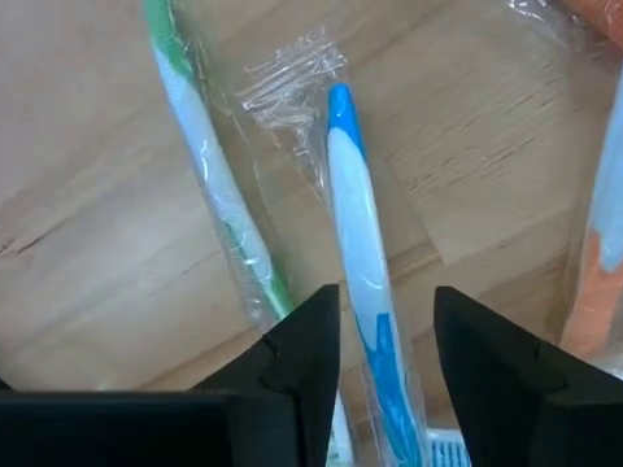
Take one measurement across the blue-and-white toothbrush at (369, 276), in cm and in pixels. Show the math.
True size ≈ 1.0 cm
Edges: (348, 281), (387, 273)
Size in pixels = √((387 - 348)² + (281 - 273)²) = 40 px
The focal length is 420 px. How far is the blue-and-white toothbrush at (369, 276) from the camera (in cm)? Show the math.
Distance = focal length × true size / size in pixels = 420 × 1.0 / 40 = 10.5 cm
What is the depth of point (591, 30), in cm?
9.9
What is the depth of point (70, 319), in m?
0.149
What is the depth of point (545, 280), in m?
0.126
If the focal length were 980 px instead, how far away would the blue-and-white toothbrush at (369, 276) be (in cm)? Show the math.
Distance = focal length × true size / size in pixels = 980 × 1.0 / 40 = 24.5 cm
